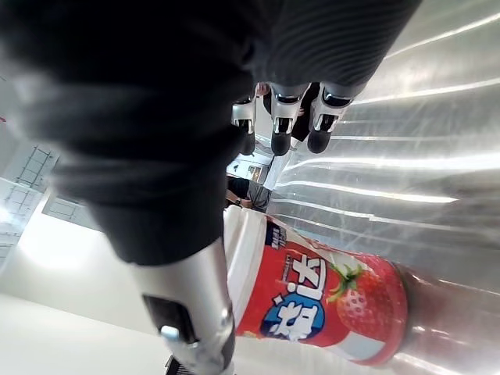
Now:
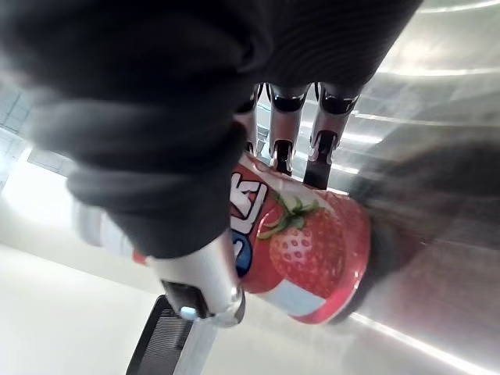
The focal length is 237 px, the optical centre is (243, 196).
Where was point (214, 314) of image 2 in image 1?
on the gripper
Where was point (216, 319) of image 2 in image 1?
on the gripper
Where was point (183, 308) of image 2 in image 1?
on the gripper
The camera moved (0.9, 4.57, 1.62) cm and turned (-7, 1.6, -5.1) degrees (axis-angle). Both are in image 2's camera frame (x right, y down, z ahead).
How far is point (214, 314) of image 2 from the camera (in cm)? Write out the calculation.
Same point in image 1: it moves with the camera, so can't triangulate
Estimated depth ≈ 8.5 cm
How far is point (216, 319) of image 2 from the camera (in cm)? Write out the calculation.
Same point in image 1: it moves with the camera, so can't triangulate
Estimated depth ≈ 8.7 cm
